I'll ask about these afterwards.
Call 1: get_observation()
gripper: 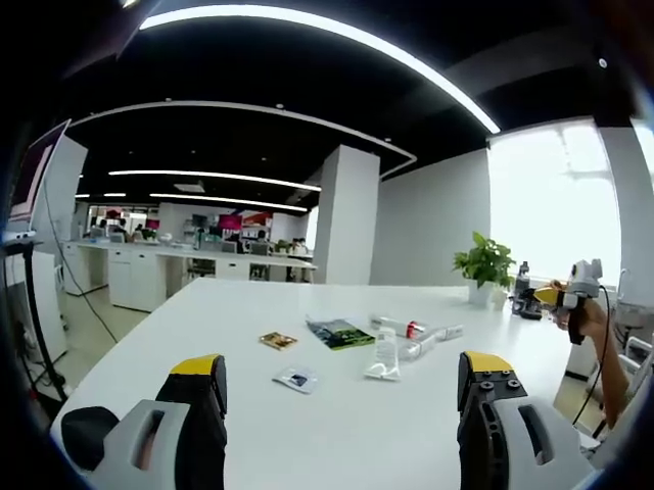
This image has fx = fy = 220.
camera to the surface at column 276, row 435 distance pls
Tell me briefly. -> About 0.5 ft.
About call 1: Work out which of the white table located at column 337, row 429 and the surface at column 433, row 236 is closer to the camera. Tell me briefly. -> the white table located at column 337, row 429
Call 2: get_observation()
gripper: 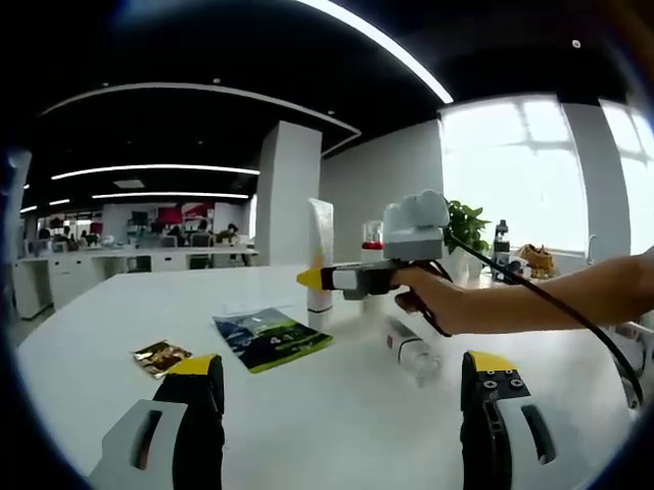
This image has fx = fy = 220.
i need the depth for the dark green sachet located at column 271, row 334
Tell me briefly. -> That's 0.9 ft.
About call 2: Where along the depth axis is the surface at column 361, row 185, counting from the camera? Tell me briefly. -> 9.6 ft or so.
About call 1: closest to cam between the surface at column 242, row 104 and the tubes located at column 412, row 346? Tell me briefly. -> The tubes located at column 412, row 346 is nearer the lens.
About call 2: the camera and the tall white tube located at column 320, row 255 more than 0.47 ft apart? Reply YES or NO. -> YES.
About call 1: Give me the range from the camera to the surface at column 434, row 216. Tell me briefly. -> 9.8 ft or so.
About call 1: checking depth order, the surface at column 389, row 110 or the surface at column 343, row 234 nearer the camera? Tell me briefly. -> That's the surface at column 389, row 110.
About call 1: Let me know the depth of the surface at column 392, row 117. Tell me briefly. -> That's 7.7 ft.
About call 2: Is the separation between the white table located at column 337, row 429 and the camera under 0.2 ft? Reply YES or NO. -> NO.
